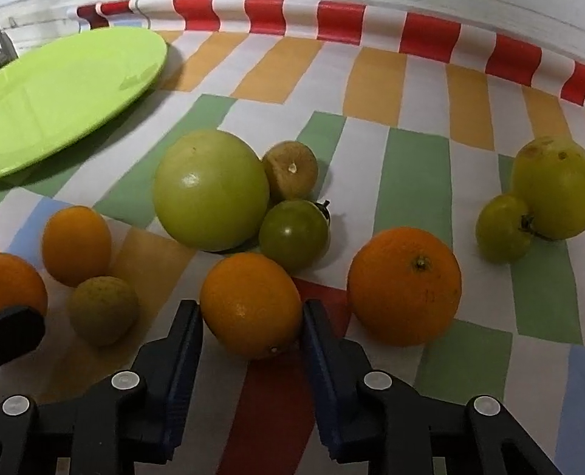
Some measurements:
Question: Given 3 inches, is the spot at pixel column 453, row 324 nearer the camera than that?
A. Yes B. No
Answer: B. No

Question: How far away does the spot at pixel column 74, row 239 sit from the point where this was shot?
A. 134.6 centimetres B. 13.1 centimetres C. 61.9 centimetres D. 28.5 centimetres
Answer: B. 13.1 centimetres

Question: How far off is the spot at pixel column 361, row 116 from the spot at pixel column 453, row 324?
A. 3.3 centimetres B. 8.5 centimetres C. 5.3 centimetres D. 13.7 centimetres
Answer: D. 13.7 centimetres

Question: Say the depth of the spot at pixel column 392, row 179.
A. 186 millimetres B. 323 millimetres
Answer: A. 186 millimetres

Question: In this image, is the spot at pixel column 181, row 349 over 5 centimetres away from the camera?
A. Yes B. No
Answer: A. Yes

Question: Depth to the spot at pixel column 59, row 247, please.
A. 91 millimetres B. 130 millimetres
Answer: B. 130 millimetres

